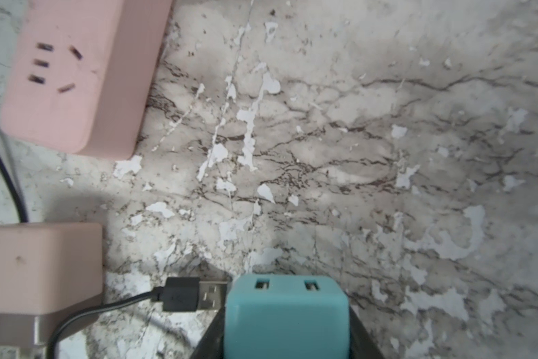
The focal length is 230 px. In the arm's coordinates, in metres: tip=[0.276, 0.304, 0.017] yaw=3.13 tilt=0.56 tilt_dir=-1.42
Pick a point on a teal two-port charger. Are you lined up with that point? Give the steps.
Teal two-port charger: at (285, 349)
Going straight down, the gripper lands at: (281, 321)
Offset right in the image: about 0.004 m
Offset up in the image: about 0.004 m
Image right, in the arm's axes = (cos(yaw), sin(yaw)) = (cos(3.13), sin(3.13)) = (-1.000, 0.012)
Image up, in the arm's axes = (-sin(yaw), cos(yaw)) = (-0.012, -1.000)
Move = offset right * image right + offset up * image up = 0.004 * (-1.000, 0.012) + 0.004 * (-0.012, -1.000) = (-0.004, -0.004) m
Target = tip + move = (0.276, 0.304) + (-0.004, -0.004) = (0.272, 0.300) m
Distance to move = sqrt((-0.004)^2 + (-0.004)^2) = 0.006 m
Lined up (within 0.02 m)? 0.006 < 0.02, so yes
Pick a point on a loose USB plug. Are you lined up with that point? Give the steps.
Loose USB plug: at (194, 294)
Going straight down, the gripper lands at: (281, 321)
Offset right in the image: about -0.037 m
Offset up in the image: about 0.009 m
Image right, in the arm's axes = (cos(yaw), sin(yaw)) = (cos(3.13), sin(3.13)) = (-1.000, 0.012)
Image up, in the arm's axes = (-sin(yaw), cos(yaw)) = (-0.012, -1.000)
Move = offset right * image right + offset up * image up = -0.037 * (-1.000, 0.012) + 0.009 * (-0.012, -1.000) = (0.037, -0.009) m
Target = tip + move = (0.276, 0.304) + (0.037, -0.009) = (0.313, 0.295) m
Distance to move = sqrt(0.037^2 + (-0.009)^2) = 0.038 m
Lined up (within 0.02 m)? 0.038 >= 0.02, so no
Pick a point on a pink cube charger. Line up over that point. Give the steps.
Pink cube charger: at (36, 281)
Going straight down, the gripper lands at: (281, 321)
Offset right in the image: about -0.094 m
Offset up in the image: about 0.016 m
Image right, in the arm's axes = (cos(yaw), sin(yaw)) = (cos(3.13), sin(3.13)) = (-1.000, 0.012)
Image up, in the arm's axes = (-sin(yaw), cos(yaw)) = (-0.012, -1.000)
Move = offset right * image right + offset up * image up = -0.094 * (-1.000, 0.012) + 0.016 * (-0.012, -1.000) = (0.094, -0.017) m
Target = tip + move = (0.276, 0.304) + (0.094, -0.017) = (0.370, 0.287) m
Distance to move = sqrt(0.094^2 + (-0.017)^2) = 0.096 m
Lined up before moving (within 0.02 m)? 0.096 >= 0.02, so no
